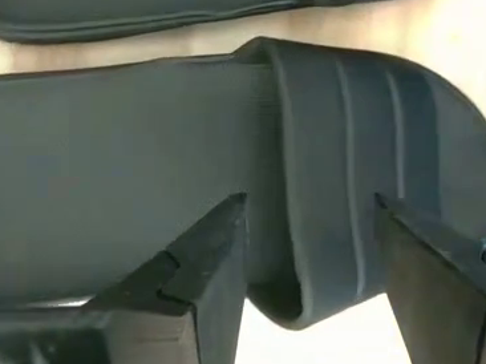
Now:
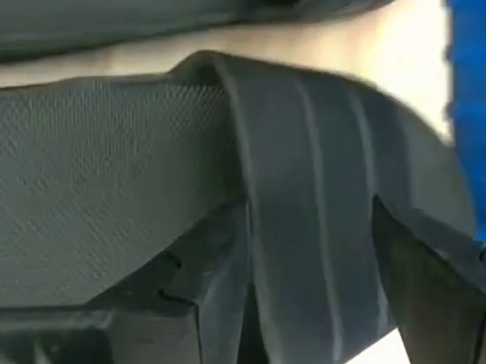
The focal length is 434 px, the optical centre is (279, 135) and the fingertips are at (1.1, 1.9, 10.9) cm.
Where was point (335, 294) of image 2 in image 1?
[360, 243]
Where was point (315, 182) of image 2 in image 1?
[347, 156]
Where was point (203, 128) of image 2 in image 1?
[258, 103]
